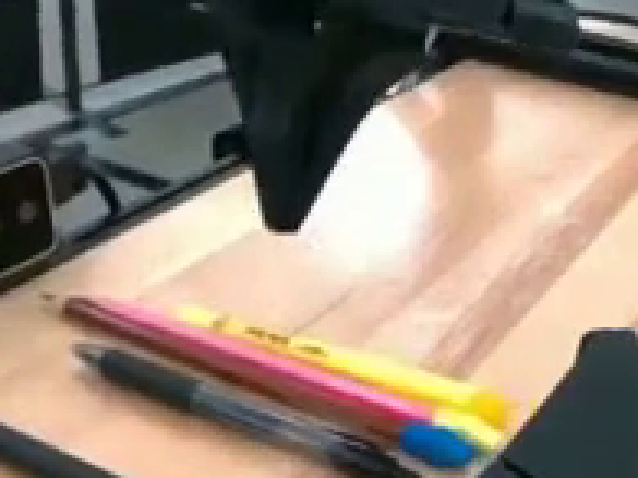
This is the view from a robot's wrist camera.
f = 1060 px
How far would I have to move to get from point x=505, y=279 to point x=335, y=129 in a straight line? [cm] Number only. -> 15.6
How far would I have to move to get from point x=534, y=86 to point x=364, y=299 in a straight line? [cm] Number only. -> 32.3
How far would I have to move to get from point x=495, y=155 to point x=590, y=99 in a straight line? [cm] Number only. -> 13.6
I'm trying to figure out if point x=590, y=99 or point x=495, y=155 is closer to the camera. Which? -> point x=495, y=155
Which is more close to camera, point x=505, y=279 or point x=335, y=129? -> point x=335, y=129
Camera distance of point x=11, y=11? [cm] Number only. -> 270.8
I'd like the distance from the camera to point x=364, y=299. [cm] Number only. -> 46.6
